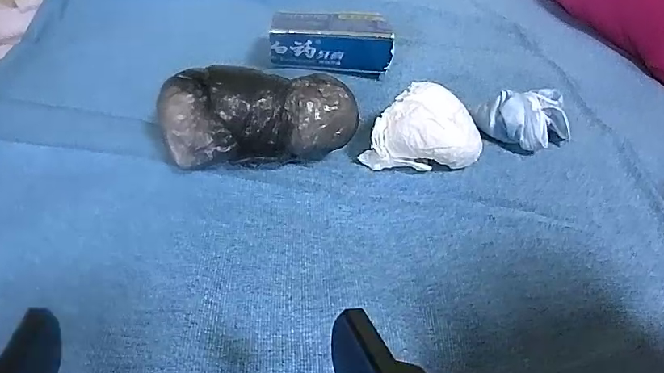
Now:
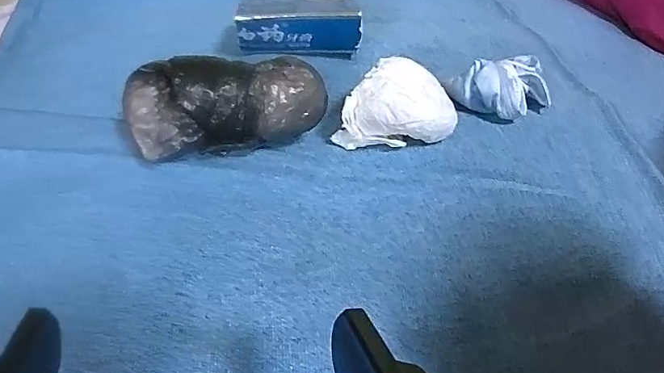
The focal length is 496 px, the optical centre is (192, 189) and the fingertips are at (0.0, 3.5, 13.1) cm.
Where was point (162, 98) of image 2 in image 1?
[199, 107]
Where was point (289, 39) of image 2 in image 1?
[320, 56]
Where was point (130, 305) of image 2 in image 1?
[156, 309]
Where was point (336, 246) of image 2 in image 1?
[362, 265]
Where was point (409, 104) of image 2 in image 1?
[438, 130]
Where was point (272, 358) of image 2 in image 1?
[299, 372]
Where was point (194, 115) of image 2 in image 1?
[229, 125]
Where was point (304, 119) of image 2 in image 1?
[335, 138]
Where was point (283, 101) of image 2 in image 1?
[317, 118]
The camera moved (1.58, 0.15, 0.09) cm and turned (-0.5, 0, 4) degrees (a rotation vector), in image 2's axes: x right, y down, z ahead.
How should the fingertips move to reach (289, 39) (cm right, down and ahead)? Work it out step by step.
Match in image 1: (320, 56)
Lens distortion: small
Without the rotation = (320, 56) rotated by (0.5, 0, -4) degrees = (311, 43)
Shift in x = 311 − 289 = 22 px
Pixels from centre = 311 − 192 = 119 px
Depth = (focal length × move right − pixels from centre × move ahead) ÷ shift = (496 × 1.58 − 119 × 0.09) ÷ 22 = (783.68 − 10.71) ÷ 22 = 772.97 ÷ 22 = 35.1 cm
Right of the camera ≈ 7.2 cm
Down from the camera ≈ -11.1 cm
Offset = (right, down, depth) − fingertips = (7.2, -11.1, 35.1) − (0.0, 3.5, 13.1) = (7.2, -14.6, 22.0) cm
Would closing now pinch that exact spot? no
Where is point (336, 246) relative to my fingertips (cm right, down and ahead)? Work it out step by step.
Match in image 1: (362, 265)
Lens distortion: too large to triangulate
Estimated depth ≈ 22.6 cm
Right of the camera ≈ 6.8 cm
Down from the camera ≈ 2.7 cm
Offset = (right, down, depth) − fingertips = (6.8, 2.7, 22.6) − (0.0, 3.5, 13.1) = (6.8, -0.8, 9.5) cm
Would closing now pinch that exact spot? no
